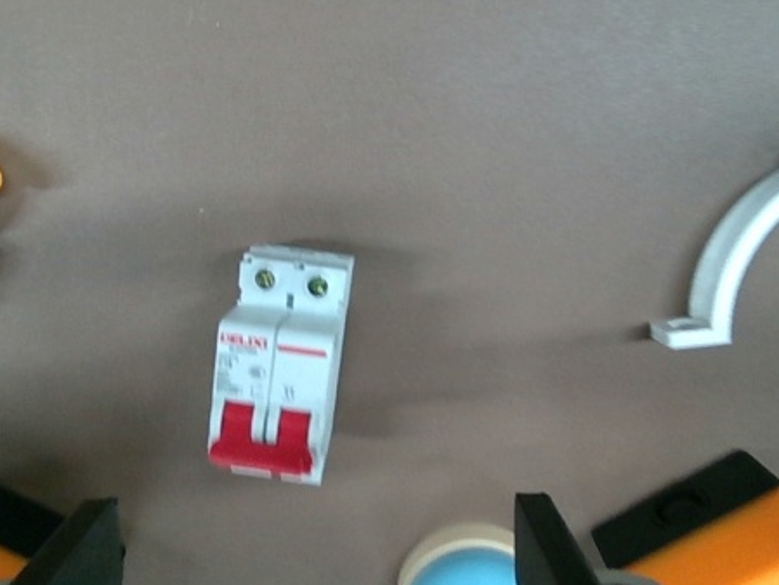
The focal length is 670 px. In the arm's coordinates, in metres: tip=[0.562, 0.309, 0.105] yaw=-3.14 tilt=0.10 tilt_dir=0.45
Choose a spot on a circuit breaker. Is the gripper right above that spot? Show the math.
Circuit breaker: at (280, 367)
Going straight down, the gripper lands at: (355, 370)
Error right in the image ~ -0.017 m
Error up in the image ~ 0.022 m
Image right, in the arm's axes = (cos(yaw), sin(yaw)) = (cos(-3.14), sin(-3.14)) = (-1.000, -0.002)
Image up, in the arm's axes = (-sin(yaw), cos(yaw)) = (0.002, -1.000)
Move = error right * image right + error up * image up = -0.017 * (-1.000, -0.002) + 0.022 * (0.002, -1.000) = (0.017, -0.022) m
Goal = tip + move = (0.562, 0.309) + (0.017, -0.022) = (0.579, 0.287) m
Length of the move = sqrt(0.017**2 + (-0.022)**2) = 0.028 m
Lined up (within 0.02 m)? 0.028 >= 0.02, so no
